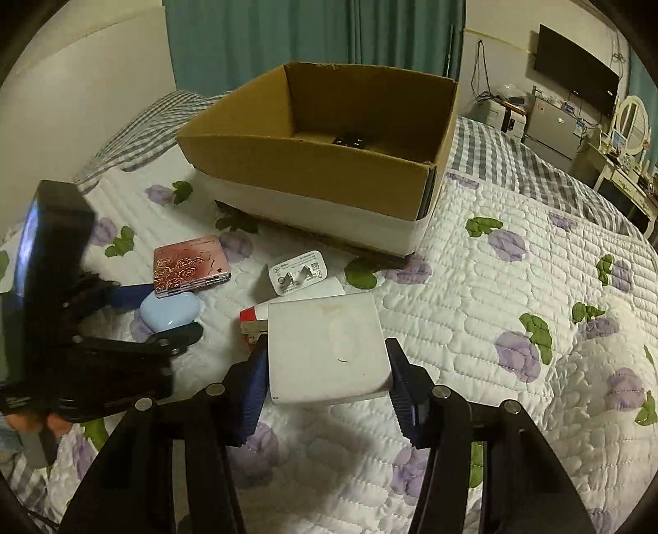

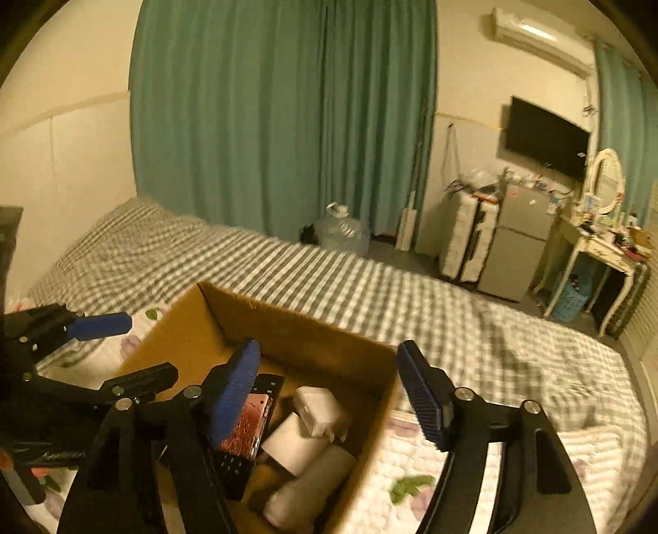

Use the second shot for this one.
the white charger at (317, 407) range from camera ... 21 cm
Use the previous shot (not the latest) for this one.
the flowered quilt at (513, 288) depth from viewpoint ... 18 cm
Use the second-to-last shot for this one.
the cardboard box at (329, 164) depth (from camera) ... 14 cm
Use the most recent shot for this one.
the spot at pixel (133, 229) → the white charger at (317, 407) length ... 74 cm
